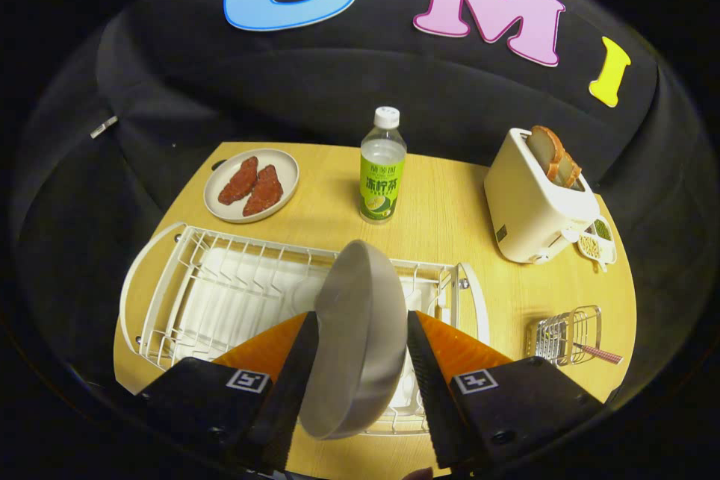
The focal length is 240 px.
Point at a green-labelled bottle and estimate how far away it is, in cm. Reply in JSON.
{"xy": [381, 166], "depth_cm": 29.5}
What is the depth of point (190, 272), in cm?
29.5
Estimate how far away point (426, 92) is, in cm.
43.4
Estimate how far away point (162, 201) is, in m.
0.670
